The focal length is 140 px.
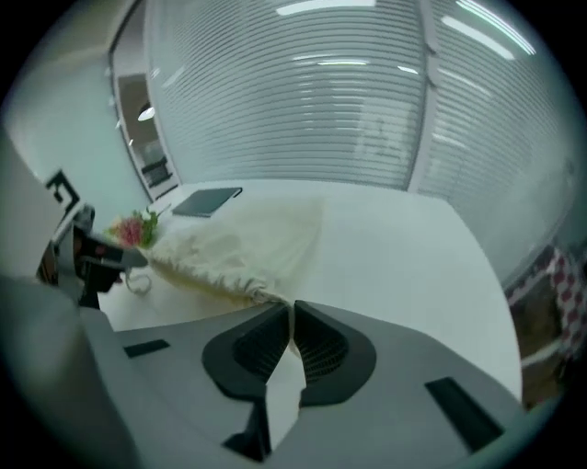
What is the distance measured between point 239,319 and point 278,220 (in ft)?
0.69

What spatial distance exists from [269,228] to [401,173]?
0.40 metres

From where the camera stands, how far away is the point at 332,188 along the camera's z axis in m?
0.36

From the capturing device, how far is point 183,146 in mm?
498

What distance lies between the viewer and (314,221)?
0.26 meters

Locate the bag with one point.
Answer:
(239, 243)

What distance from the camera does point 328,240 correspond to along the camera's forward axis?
0.729 feet

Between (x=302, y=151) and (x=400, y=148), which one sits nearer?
(x=400, y=148)

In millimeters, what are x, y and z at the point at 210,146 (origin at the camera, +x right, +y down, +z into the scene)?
(-345, -365, 464)

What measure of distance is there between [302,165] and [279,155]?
0.08 meters

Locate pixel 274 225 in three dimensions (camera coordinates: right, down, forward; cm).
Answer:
(-3.5, -1.6, 25.6)

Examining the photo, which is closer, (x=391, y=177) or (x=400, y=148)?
(x=400, y=148)

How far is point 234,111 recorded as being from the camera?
351mm

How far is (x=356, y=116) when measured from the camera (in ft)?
0.90

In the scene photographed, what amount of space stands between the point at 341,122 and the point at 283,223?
315mm

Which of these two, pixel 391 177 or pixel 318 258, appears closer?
pixel 318 258

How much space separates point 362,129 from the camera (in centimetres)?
29.0

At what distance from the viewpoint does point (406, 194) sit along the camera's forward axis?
0.32 m
